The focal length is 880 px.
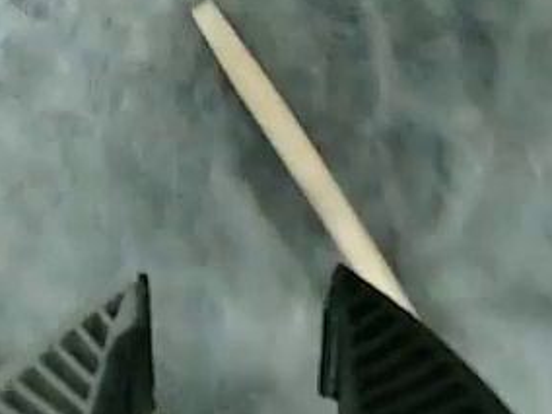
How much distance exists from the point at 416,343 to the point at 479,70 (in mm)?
63

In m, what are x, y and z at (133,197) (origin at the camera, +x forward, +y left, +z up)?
(0.155, 0.025, 0.002)

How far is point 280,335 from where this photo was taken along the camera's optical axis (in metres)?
0.167

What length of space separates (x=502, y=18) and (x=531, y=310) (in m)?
0.057

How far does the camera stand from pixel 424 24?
153 mm

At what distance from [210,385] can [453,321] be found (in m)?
0.049

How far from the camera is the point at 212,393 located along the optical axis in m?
0.170

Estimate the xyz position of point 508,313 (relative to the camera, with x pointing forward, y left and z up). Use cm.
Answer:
(17.2, -4.5, -2.1)

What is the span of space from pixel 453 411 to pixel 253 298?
0.226ft

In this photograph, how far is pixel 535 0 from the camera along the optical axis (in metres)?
0.154

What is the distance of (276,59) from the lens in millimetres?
151

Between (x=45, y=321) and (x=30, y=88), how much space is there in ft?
0.141

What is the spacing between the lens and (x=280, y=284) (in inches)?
6.46

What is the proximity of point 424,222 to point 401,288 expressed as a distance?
1.4cm

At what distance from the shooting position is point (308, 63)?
152 millimetres

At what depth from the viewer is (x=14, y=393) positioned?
100mm

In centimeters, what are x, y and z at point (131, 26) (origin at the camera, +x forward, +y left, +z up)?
(14.6, 2.4, 3.0)

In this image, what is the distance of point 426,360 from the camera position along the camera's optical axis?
10.9 centimetres
